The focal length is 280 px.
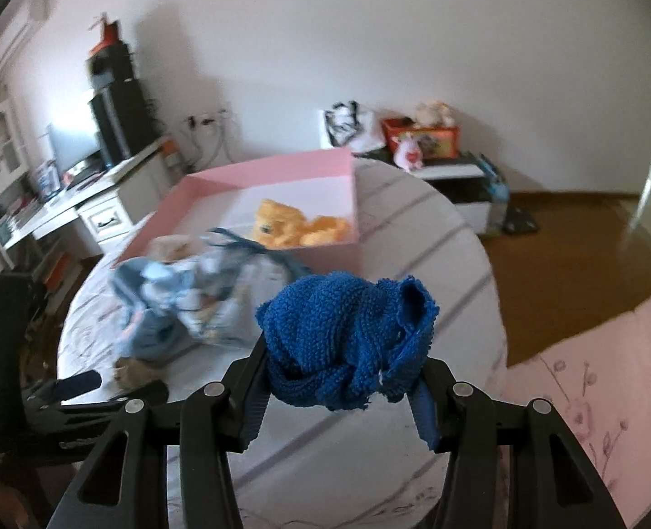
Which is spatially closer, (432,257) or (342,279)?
(342,279)

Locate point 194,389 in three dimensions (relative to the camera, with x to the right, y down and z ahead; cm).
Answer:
(-11.2, 10.6, 20.1)

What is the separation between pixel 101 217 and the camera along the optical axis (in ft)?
3.323

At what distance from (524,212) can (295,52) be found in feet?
5.563

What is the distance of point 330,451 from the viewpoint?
156 mm

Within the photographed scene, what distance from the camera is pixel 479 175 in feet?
3.782

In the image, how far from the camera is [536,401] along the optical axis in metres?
0.059

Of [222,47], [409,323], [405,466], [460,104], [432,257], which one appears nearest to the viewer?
[409,323]

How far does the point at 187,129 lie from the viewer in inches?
51.55

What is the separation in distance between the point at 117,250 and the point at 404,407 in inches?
19.96

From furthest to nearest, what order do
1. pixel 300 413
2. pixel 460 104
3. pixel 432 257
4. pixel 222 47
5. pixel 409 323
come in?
pixel 460 104, pixel 222 47, pixel 432 257, pixel 300 413, pixel 409 323

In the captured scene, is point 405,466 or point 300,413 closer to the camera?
point 405,466

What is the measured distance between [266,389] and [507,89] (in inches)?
73.17

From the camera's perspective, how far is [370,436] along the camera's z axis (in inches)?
6.33

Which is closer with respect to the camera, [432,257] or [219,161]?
[432,257]

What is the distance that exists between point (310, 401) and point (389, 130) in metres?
1.336

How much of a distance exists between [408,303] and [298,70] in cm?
146.5

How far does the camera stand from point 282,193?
0.431m

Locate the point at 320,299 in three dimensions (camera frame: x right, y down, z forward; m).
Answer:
(-0.002, 0.012, 0.095)

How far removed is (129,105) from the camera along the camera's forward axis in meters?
0.991

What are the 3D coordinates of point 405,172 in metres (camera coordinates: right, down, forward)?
(0.131, -0.152, 0.434)

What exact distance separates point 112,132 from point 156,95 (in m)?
0.366

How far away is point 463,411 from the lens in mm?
64
